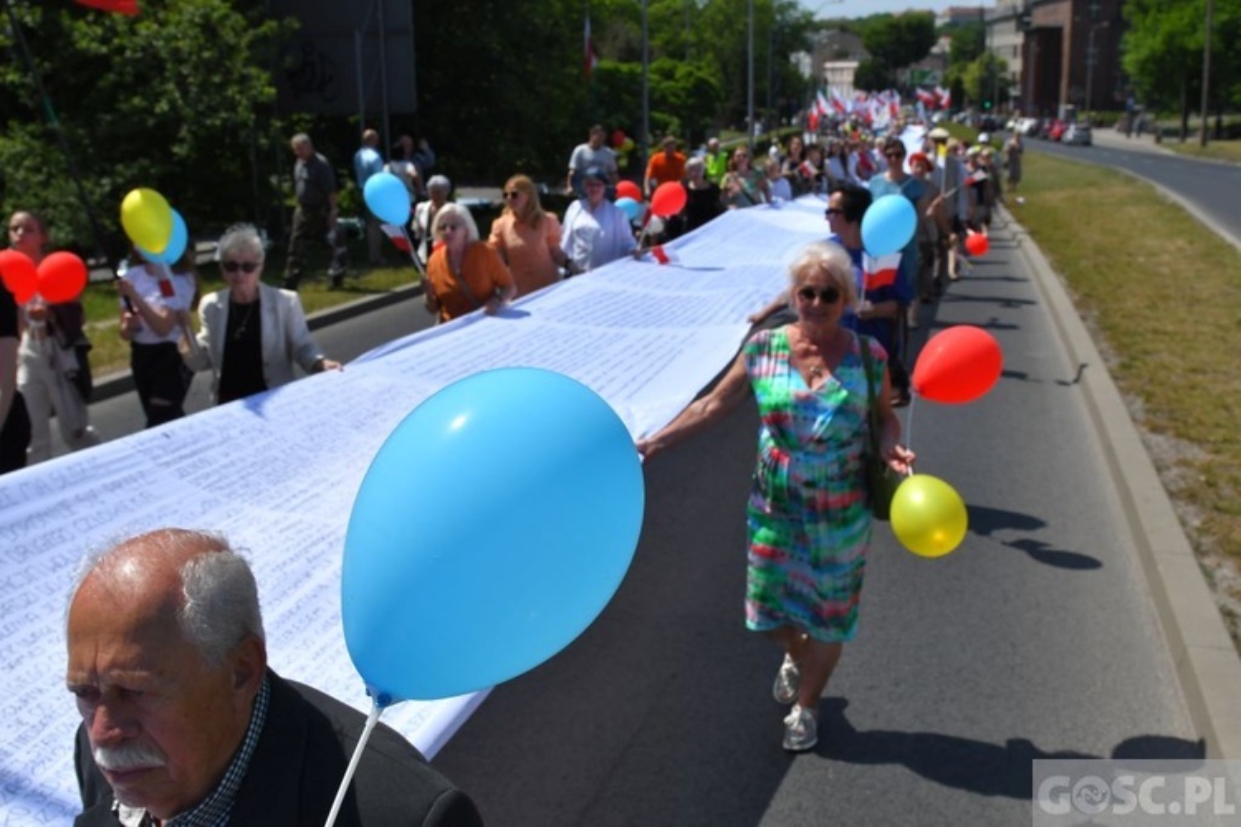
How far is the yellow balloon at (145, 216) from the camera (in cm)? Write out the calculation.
Edge pixels: (144, 187), (144, 251)
True size ≈ 30.3 cm
Size in pixels = 251 − 187 = 64 px
Focal length ≈ 1300 px
Distance = focal length × true size ÷ size in pixels = 1300 × 30.3 ÷ 64 = 615.5 cm
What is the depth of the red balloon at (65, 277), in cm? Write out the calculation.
Edge pixels: (61, 251), (61, 303)
True size ≈ 26.1 cm
Size in pixels = 303 − 251 = 52 px
Distance = focal length × true size ÷ size in pixels = 1300 × 26.1 ÷ 52 = 652.5 cm
